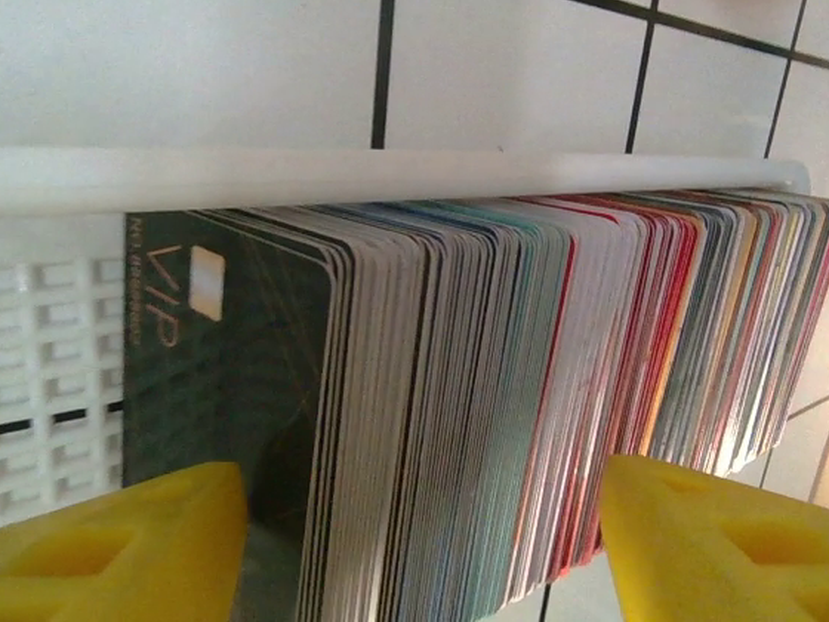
To get the white slotted tray at [24, 341] more centred, should the arm rotate the camera a bit right? Answer in JSON.

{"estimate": "no"}

Which side of the photo is the dark VIP card at [216, 356] not on, left or right? Answer in JSON.

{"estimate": "right"}

If you edit the photo so the credit cards at [526, 384] and the dark VIP card at [216, 356] trade places, would the credit cards at [526, 384] then be on the right or left of the dark VIP card at [216, 356]? Answer in JSON.

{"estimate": "left"}

